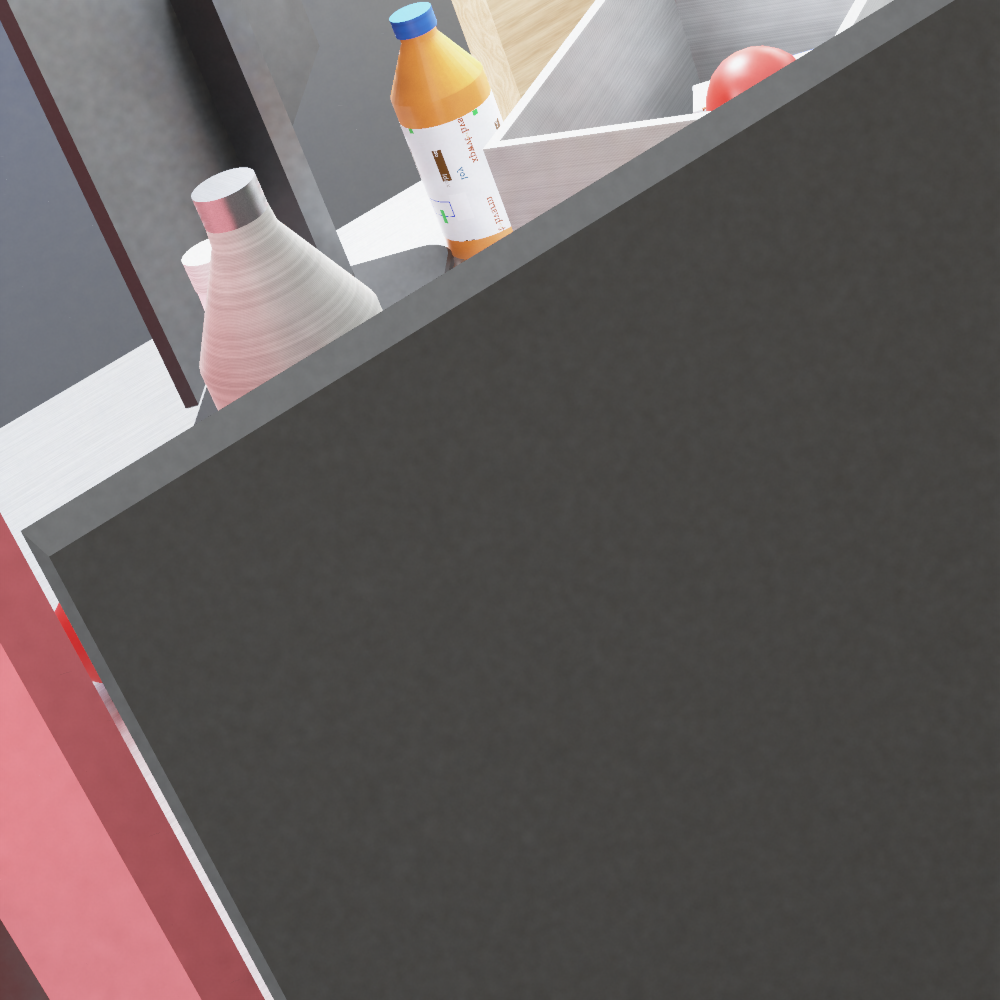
How far apart, point to point, are the point at (83, 973) and the bottle seen at (448, 130)? Tell me briefly. Close to 0.613 meters.
Pick the farther one: the point at (588, 813) or the bottle seen at (448, 130). Tell me briefly. The bottle seen at (448, 130) is further.
How far away does the point at (767, 18) sit from the point where this was shot? Tell me briefly. It's 1.518 meters away.
By how much does the camera's distance to the point at (83, 973) exceed its distance to the point at (856, 973)? Tell me briefly. 0.543 meters.
